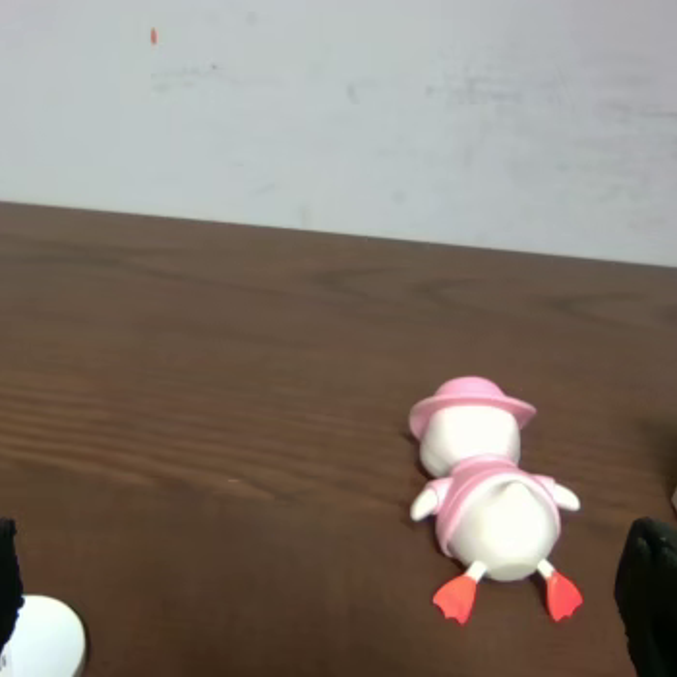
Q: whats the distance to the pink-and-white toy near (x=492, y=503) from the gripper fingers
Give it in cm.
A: 19.6 cm
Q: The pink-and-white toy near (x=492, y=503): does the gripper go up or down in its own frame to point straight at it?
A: down
